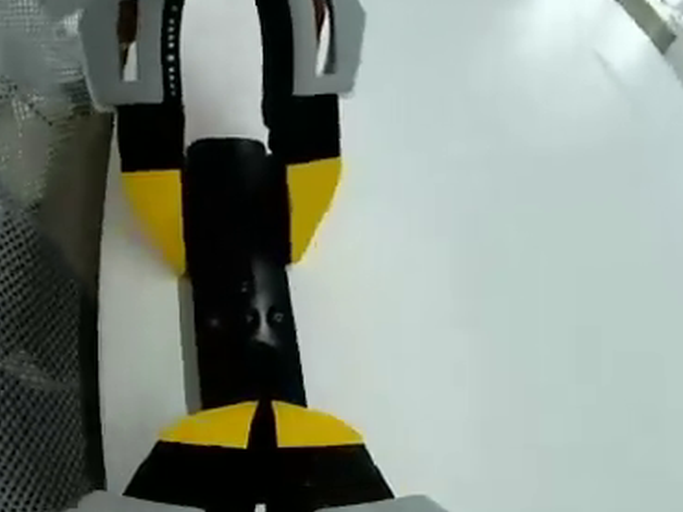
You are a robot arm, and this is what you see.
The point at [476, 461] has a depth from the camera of 15.6 centimeters.
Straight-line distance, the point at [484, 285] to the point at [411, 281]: 4.3 centimeters.
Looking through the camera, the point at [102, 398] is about 12.1 centimeters away.
